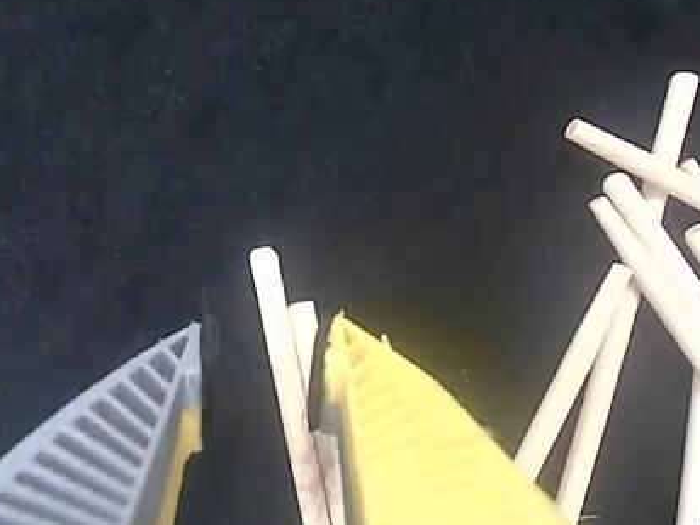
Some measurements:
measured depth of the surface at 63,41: 15 cm
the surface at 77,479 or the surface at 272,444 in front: the surface at 77,479
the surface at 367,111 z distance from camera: 16 cm
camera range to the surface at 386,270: 17 cm
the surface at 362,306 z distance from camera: 17 cm
